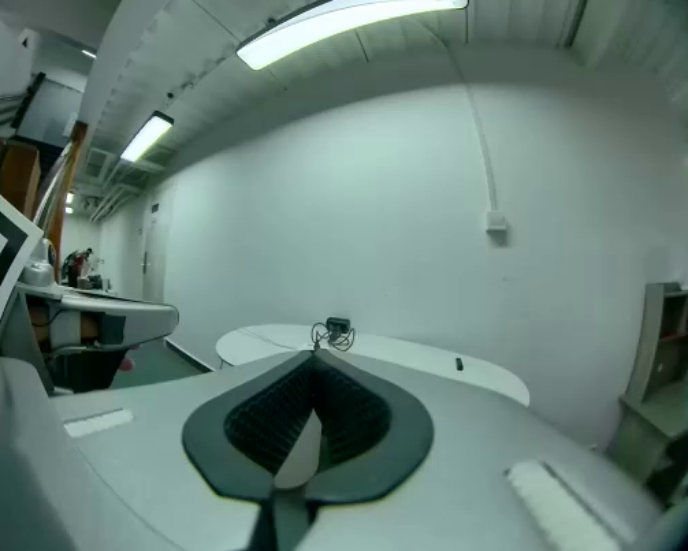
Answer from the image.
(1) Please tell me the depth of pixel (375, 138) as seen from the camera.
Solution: 103.8 centimeters
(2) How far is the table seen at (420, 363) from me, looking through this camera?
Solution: 77.0 centimeters
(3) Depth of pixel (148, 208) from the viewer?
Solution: 234.0 centimeters
